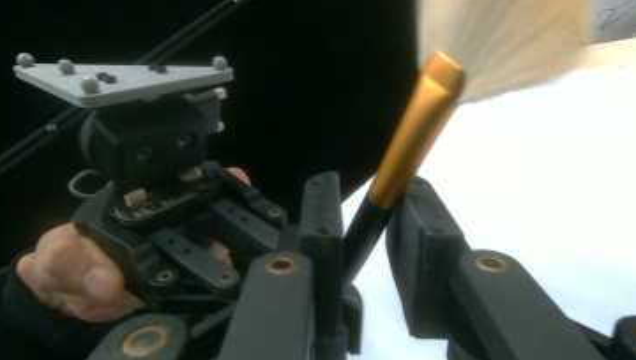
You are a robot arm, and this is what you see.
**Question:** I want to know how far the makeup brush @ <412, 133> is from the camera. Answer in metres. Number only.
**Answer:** 0.082

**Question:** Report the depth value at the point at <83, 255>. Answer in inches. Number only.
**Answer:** 6.4

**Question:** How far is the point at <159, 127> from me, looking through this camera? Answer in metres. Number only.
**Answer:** 0.162

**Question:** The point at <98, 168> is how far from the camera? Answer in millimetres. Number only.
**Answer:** 169

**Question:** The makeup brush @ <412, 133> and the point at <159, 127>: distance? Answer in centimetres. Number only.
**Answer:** 11.9

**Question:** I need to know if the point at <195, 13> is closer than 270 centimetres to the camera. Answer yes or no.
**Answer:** Yes

